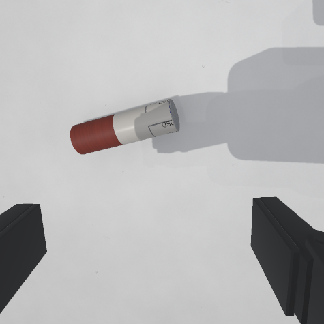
From the viewpoint of this photo, the battery at (125, 127) is 181 millimeters away.
The photo places the spot at (152, 209) at a depth of 218 millimeters.
Along the camera's viewing axis, the spot at (235, 31) is 169 millimeters out.
